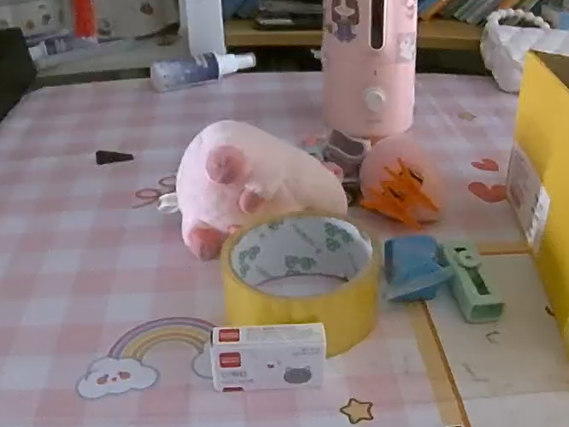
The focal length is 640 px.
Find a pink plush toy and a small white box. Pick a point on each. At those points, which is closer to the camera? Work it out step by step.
Pink plush toy: pixel (250, 188), depth ≈ 37.2 cm
Small white box: pixel (267, 359), depth ≈ 30.6 cm
Comparison: 30.6 < 37.2
Closer to the camera: small white box
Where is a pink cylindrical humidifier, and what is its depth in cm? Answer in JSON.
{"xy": [370, 43], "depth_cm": 49.4}
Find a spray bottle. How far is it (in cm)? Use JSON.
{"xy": [201, 70], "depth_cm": 66.8}
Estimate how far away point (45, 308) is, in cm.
37.8
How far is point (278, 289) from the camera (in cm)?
38.4
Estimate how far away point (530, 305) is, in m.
0.35
